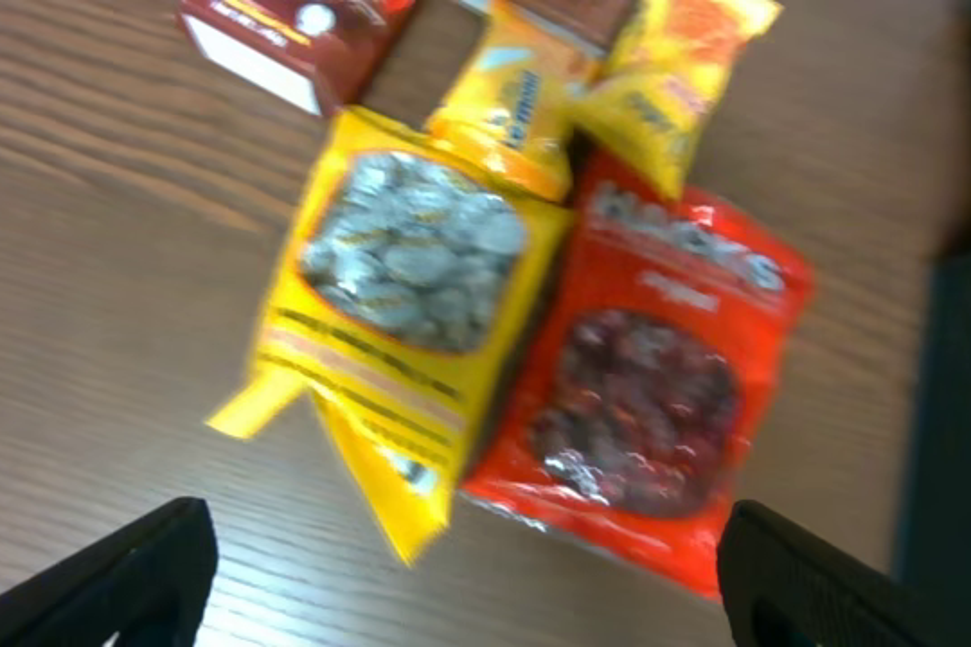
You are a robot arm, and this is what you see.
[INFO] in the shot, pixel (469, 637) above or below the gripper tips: below
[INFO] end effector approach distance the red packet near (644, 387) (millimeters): 126
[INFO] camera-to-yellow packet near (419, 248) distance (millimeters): 226
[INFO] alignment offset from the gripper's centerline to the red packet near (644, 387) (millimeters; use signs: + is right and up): [72, -52]
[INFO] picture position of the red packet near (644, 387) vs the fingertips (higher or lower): higher
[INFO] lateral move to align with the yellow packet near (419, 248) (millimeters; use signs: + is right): -16
